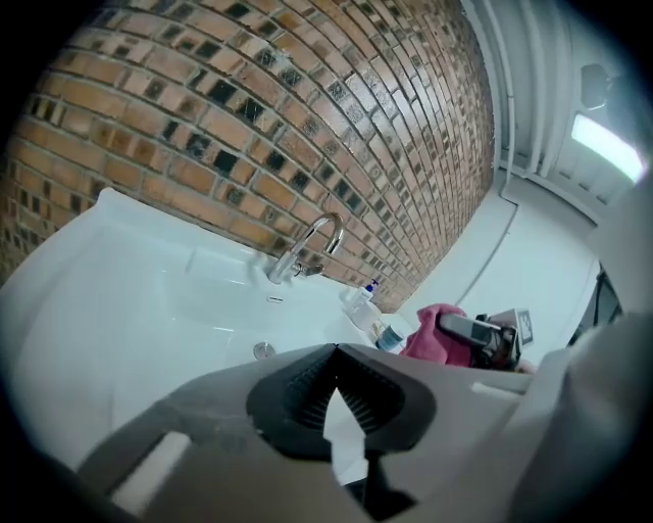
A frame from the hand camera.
**Question:** Give the depth of the spot at pixel 444,223 relative to the camera. Use cm.
**Answer:** approx. 89.2 cm

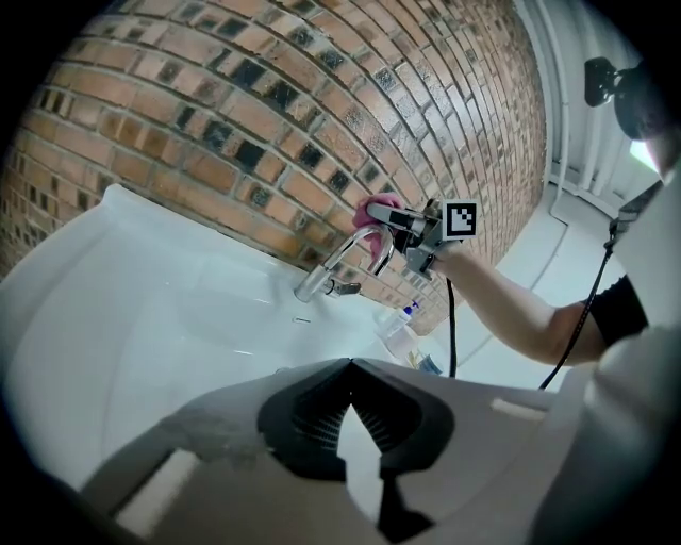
**Question:** Give the depth of the spot at pixel 243,340 relative to the camera. Use cm.
**Answer:** approx. 29.8 cm

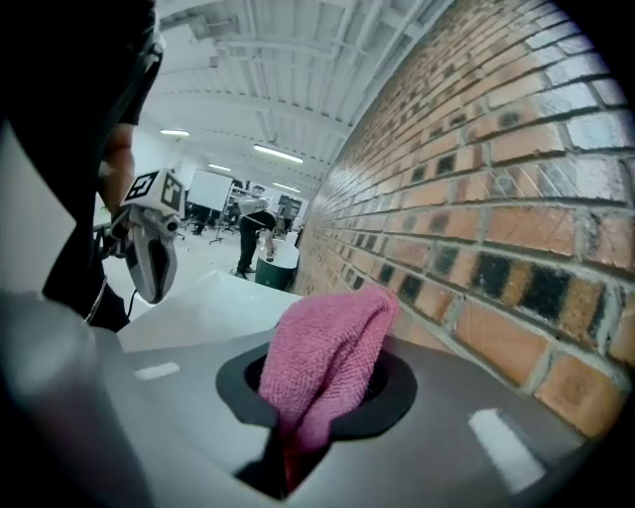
**Question:** Give the depth of the spot at pixel 209,326 relative to the camera. Use cm.
**Answer:** approx. 33.0 cm

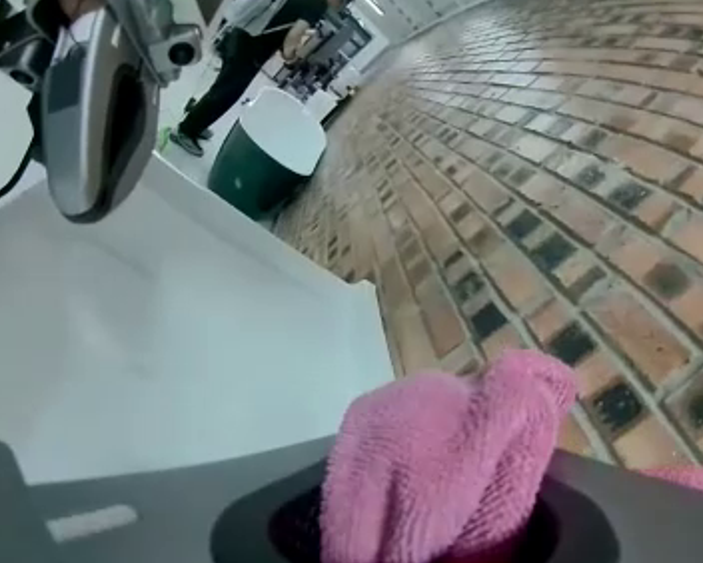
**Question:** Give the depth of the spot at pixel 182,236 relative to the camera. Use cm.
**Answer:** approx. 43.0 cm

